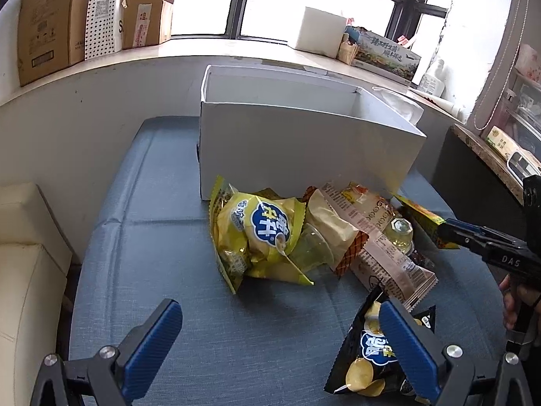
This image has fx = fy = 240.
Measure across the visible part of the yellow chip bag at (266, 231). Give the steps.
True size ≈ 8.1 cm
Edges: (211, 236), (301, 228)
Size in the image = √((301 − 211)² + (236 − 228)²) = 90 px
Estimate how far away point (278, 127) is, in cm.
22.1
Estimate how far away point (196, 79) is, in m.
0.376
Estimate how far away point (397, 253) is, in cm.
22.0
